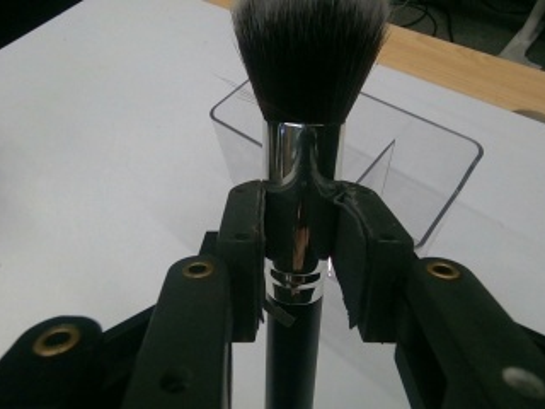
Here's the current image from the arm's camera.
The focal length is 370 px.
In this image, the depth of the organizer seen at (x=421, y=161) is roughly 0.20 meters.
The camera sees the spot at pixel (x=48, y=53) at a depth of 0.43 meters.
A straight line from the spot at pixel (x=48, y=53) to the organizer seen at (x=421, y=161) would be 0.45 meters long.
